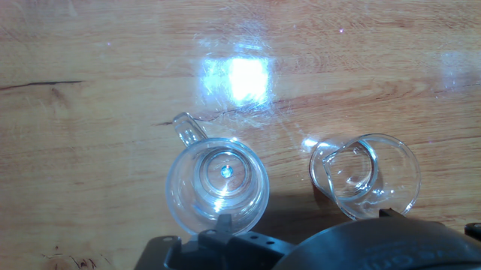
To put the smaller handle-less tumbler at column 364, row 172 where the looped handle is, should it go right or left in the photo?

Left

Is the looped handle too wide to fit in a gripper that opens to 4cm? Yes or no?

No

